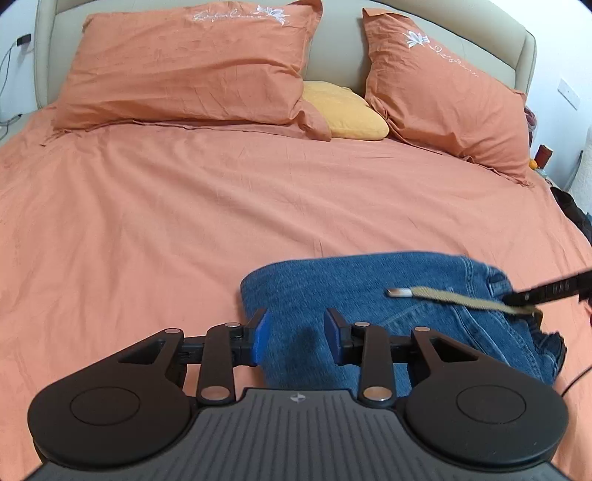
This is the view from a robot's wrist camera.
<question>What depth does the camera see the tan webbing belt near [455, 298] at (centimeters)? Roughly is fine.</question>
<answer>Around 22 cm.</answer>
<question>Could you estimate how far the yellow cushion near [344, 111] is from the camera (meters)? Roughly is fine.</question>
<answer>It's 0.57 m away.</answer>
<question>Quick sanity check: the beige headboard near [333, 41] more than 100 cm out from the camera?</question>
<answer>no</answer>
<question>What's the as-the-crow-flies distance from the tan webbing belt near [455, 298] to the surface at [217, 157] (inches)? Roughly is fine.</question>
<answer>It comes to 15 in.</answer>
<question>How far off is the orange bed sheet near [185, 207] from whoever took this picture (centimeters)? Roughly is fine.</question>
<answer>Maybe 32 cm.</answer>
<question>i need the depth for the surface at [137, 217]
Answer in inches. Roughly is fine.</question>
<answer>The depth is 12 in.</answer>
